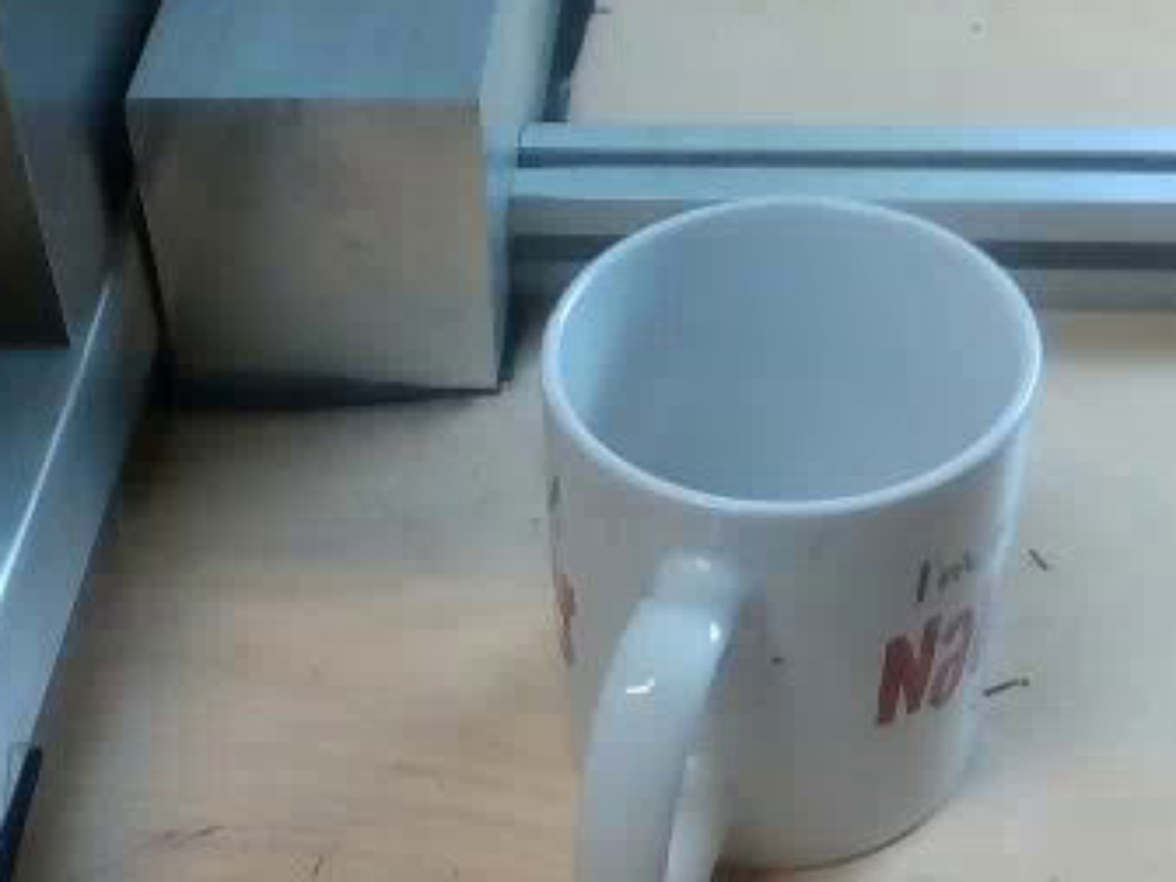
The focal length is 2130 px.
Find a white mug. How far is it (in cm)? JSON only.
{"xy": [789, 530], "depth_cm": 33.5}
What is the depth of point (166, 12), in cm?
47.8
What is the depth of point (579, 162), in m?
0.515
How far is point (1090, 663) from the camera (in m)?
0.429
